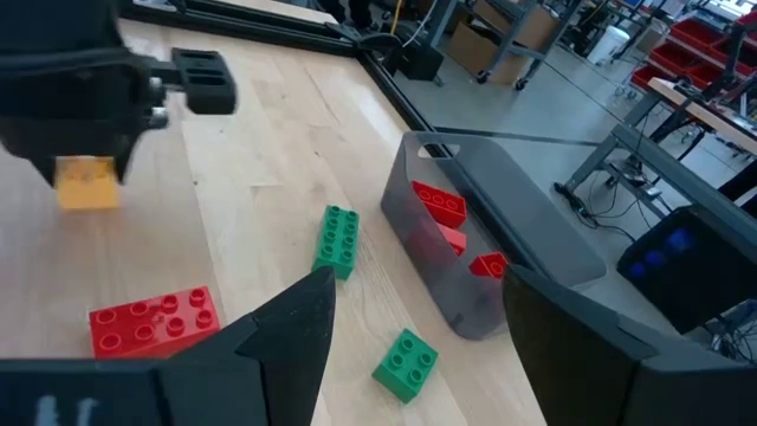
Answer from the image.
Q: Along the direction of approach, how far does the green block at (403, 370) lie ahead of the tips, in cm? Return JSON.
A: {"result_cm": 11.2}
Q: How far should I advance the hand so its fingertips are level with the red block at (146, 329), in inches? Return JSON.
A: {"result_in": 3.4}
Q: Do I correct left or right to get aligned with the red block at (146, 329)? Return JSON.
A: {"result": "left"}
